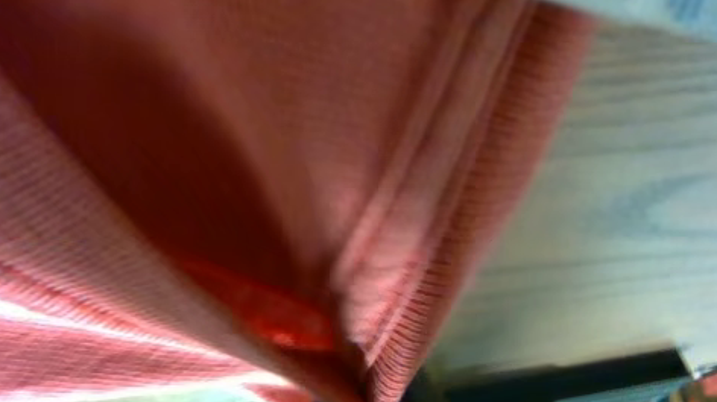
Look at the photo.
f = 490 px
Q: how far is the spot at [543, 398] from the ribbed red fabric at [196, 173] in real life
A: 297 millimeters.
Q: I'm trying to tell which is farther from the camera, the spot at [508, 331] or the ribbed red fabric at [196, 173].
A: The spot at [508, 331].
Q: Camera-to-spot at [543, 398] range?
A: 324 millimeters.
Q: From where this photo was taken, how far away is the spot at [158, 88]?
A: 106 millimeters.
Q: Hey, which is nearer the camera, the spot at [275, 319] or the spot at [137, 102]?
A: The spot at [137, 102].
